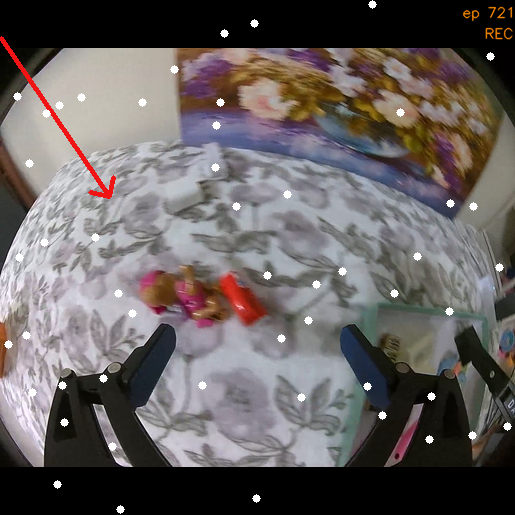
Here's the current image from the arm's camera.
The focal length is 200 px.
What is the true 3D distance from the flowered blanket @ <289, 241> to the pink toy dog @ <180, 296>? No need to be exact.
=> About 12 cm apart.
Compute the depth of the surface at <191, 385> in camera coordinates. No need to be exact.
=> Estimated at 15 cm.
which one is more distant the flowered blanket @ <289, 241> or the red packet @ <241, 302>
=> The flowered blanket is farther.
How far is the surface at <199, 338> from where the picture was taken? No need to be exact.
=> Depth: 17 cm.
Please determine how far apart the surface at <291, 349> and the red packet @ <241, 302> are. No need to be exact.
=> I get 6 cm.
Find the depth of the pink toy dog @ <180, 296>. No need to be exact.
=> 16 cm from the camera.
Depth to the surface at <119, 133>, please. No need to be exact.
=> It's 30 cm away.
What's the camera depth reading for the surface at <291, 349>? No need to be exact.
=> Around 17 cm.
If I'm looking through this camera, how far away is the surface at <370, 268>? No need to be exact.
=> 20 cm from the camera.
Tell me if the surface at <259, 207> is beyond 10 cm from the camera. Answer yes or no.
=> Yes.
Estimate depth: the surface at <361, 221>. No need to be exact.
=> I'd estimate 23 cm.
